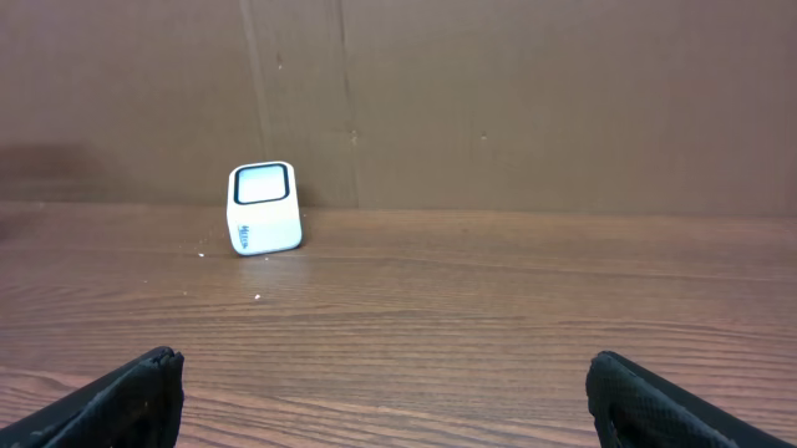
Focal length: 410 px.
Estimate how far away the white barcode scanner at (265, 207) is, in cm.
50.4
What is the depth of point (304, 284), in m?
0.46
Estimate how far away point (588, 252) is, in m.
0.50
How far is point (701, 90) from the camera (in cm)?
50.4
